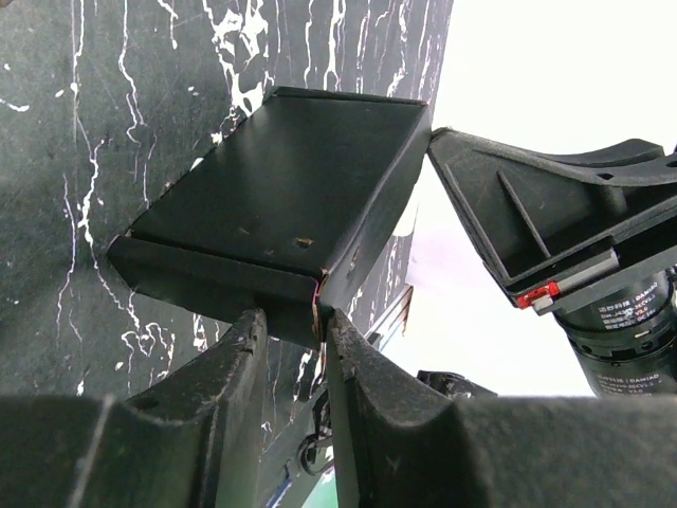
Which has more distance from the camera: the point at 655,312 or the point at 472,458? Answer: point at 655,312
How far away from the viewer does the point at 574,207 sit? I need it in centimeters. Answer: 22.7
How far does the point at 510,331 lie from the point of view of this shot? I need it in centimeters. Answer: 73.6
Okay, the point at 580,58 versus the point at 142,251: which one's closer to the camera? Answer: point at 142,251
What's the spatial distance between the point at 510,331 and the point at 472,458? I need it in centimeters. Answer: 75.9
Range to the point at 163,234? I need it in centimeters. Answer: 15.3
